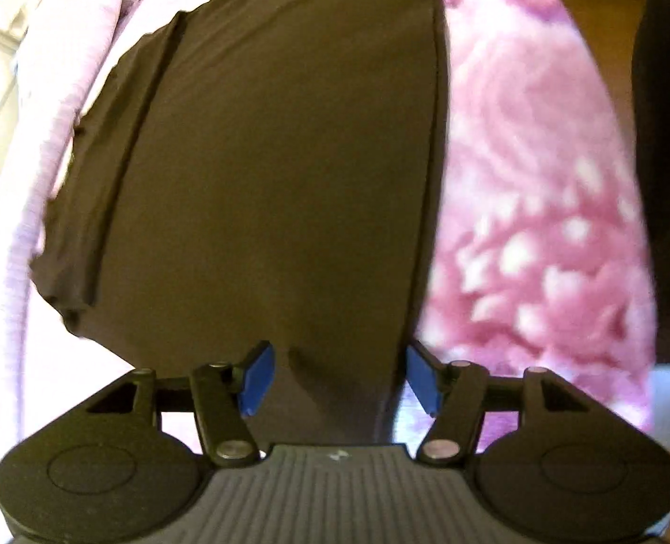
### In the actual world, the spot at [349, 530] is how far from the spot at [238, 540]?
1.6 cm

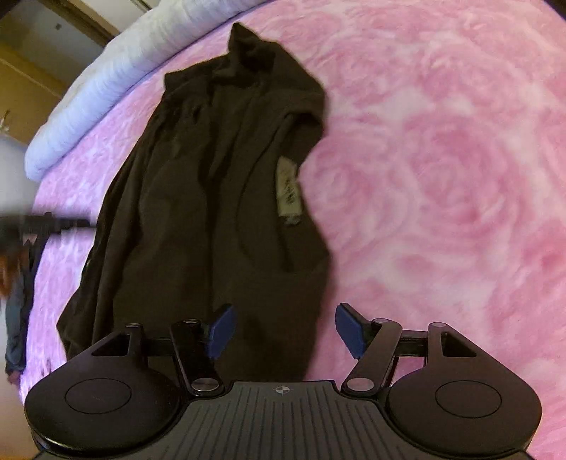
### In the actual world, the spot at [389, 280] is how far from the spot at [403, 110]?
17.4 cm

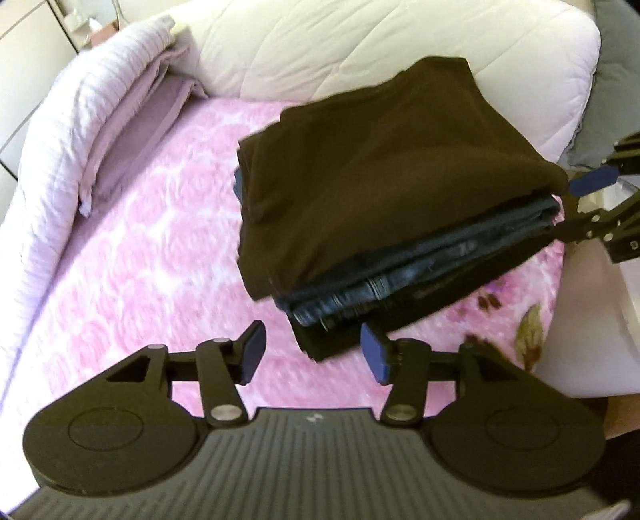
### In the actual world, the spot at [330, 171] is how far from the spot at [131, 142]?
57.8 cm

